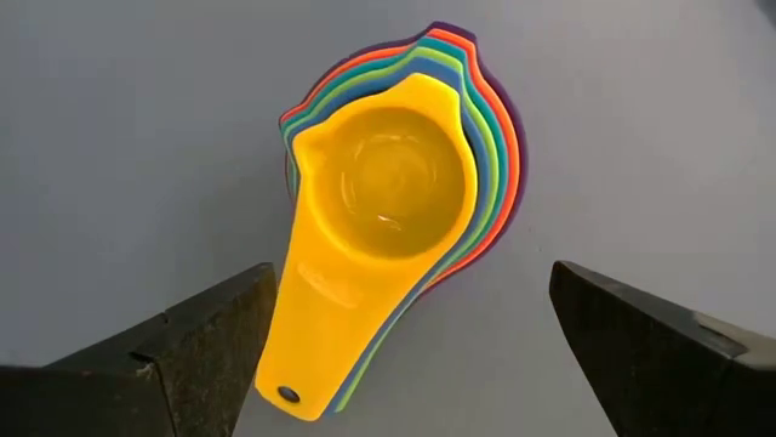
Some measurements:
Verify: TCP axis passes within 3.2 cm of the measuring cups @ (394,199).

Yes.

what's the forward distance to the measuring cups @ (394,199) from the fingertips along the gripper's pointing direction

About 17 mm, forward only.

